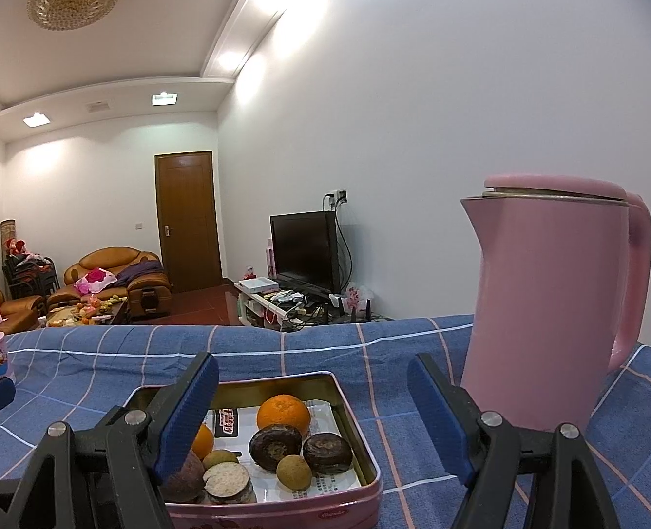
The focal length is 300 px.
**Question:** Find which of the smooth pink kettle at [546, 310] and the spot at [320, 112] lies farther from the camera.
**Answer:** It's the spot at [320, 112].

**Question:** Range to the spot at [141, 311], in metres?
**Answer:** Roughly 2.805 metres from the viewpoint.

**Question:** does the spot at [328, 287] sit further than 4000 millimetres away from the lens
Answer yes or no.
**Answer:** no

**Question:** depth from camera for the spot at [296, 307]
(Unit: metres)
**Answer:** It's 1.631 metres away.

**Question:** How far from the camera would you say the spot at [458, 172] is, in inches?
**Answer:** Roughly 41.0 inches from the viewpoint.

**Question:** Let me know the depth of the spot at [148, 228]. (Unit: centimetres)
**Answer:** That's 372.5 centimetres.

